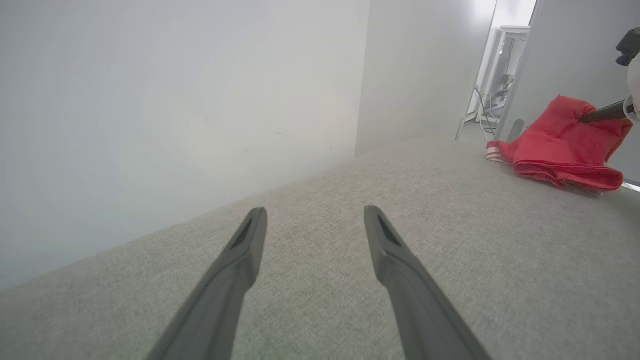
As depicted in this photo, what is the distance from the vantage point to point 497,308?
0.156 metres

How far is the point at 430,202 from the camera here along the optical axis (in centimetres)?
25.3

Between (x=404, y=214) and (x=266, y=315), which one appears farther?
(x=404, y=214)

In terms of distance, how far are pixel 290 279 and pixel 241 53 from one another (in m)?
0.351

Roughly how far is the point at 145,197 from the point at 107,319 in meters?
0.231

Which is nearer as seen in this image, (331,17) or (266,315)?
(266,315)

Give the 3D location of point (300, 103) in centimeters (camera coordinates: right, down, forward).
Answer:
(-3.7, -14.1, 49.4)

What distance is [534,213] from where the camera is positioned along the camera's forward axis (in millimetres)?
238

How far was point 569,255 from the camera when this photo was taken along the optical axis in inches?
7.62

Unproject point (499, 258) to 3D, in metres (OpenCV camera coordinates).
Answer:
(0.145, 0.068, 0.191)

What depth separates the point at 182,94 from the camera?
0.346 metres

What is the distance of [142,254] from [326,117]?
1.428 ft

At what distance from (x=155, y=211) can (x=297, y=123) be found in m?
0.295

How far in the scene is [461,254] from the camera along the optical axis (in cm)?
19.5

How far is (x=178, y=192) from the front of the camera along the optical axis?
38.2cm

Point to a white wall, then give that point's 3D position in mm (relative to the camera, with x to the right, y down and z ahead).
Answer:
(175, 100), at (-201, -102, 342)

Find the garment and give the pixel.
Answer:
(560, 144)

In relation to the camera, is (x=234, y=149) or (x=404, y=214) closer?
(x=404, y=214)

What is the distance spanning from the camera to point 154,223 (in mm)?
371
